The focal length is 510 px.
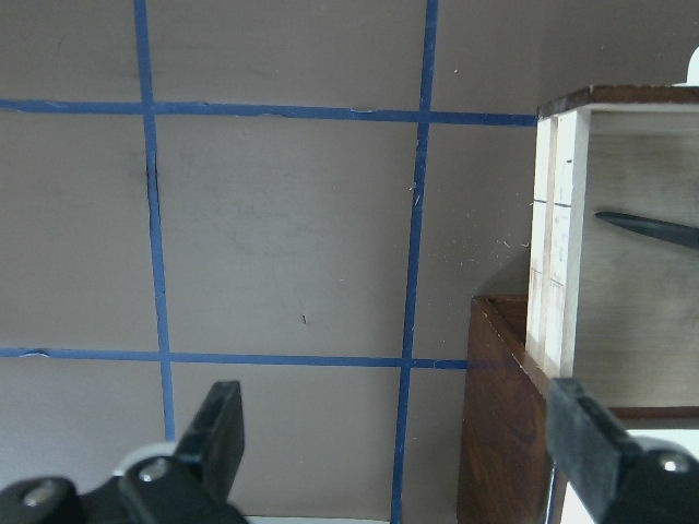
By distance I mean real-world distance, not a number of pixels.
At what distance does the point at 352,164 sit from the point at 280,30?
0.126 metres

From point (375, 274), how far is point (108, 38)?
305mm

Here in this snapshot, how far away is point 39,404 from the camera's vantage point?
0.514 metres

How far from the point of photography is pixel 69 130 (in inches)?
17.46

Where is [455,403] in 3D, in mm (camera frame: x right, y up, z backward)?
(99, -146, -520)

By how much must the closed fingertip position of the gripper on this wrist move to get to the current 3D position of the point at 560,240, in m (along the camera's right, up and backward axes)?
(0.114, 0.051, -0.158)

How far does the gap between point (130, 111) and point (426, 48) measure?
0.850 ft

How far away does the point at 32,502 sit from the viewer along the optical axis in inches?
3.48

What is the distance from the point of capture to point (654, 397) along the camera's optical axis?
37.6 cm

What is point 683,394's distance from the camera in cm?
37.5

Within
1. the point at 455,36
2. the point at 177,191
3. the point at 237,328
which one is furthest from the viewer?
the point at 237,328

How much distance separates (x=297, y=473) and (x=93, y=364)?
9.26 inches

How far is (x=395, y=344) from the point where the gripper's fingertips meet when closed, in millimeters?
347

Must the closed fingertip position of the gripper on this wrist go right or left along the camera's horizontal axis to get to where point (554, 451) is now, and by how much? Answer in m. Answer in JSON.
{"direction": "right", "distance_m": 0.041}

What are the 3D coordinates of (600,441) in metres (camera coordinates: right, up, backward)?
(0.052, -0.039, -0.110)

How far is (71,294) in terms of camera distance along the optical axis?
48.4cm

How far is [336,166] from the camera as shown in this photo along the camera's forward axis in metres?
0.456

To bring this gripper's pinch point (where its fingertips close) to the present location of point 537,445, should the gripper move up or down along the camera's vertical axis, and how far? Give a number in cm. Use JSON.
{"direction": "down", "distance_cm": 7.6}

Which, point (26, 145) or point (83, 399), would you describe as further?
point (83, 399)

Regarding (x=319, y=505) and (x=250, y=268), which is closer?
(x=250, y=268)

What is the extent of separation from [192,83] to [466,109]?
9.31 inches

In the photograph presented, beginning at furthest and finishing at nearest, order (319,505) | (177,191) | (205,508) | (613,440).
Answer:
(319,505)
(177,191)
(613,440)
(205,508)

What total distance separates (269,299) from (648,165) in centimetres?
33.2

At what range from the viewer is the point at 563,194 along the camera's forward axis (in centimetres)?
31.3

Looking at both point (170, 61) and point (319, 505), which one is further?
point (319, 505)

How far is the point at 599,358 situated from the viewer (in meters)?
0.370

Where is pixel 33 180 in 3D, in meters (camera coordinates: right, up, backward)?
(-0.290, 0.071, -0.454)
